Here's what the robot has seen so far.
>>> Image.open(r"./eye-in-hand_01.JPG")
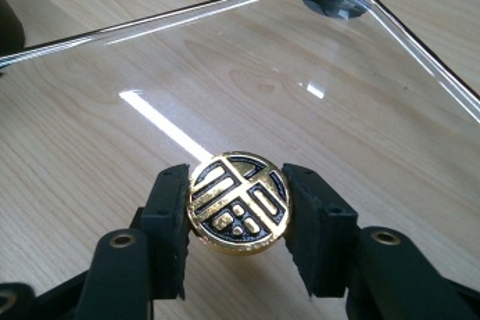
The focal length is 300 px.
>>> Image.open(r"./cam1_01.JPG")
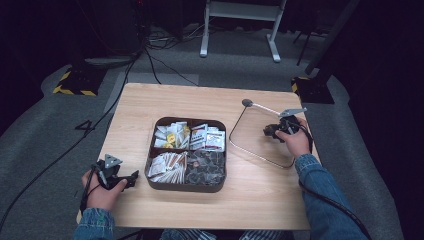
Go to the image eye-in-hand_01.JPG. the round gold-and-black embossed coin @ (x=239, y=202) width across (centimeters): 3.0
